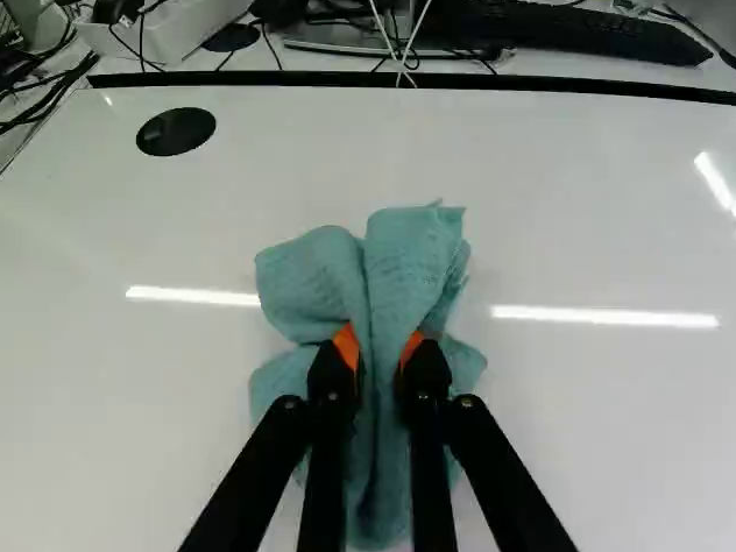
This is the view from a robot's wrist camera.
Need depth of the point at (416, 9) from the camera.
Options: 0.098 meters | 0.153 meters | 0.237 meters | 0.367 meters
0.367 meters
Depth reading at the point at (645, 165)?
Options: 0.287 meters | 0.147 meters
0.287 meters
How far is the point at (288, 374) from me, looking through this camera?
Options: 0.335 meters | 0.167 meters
0.167 meters
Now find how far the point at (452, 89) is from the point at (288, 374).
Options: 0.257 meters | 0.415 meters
0.415 meters
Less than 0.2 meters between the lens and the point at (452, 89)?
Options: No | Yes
No
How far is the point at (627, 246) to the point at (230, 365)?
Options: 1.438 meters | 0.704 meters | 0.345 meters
0.345 meters
